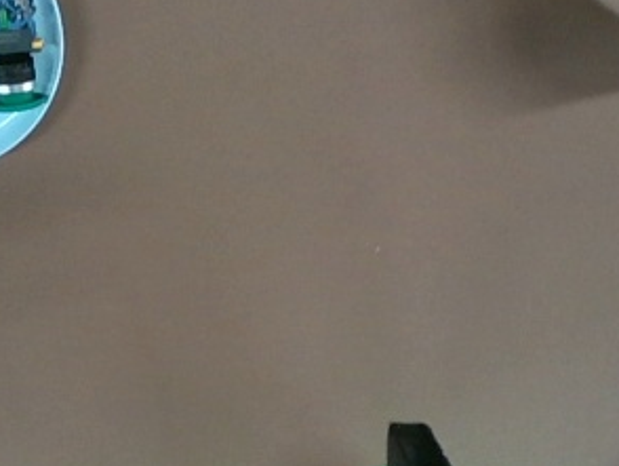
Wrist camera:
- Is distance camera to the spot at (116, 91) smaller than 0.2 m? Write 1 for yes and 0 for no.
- 0
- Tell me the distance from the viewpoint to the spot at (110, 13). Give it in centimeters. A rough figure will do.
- roughly 51 cm
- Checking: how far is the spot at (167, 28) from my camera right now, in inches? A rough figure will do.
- roughly 21 in
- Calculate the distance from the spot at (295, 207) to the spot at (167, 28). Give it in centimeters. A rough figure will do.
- roughly 16 cm
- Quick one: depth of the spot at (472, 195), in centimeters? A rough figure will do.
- roughly 63 cm
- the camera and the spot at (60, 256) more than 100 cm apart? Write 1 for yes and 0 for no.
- 0
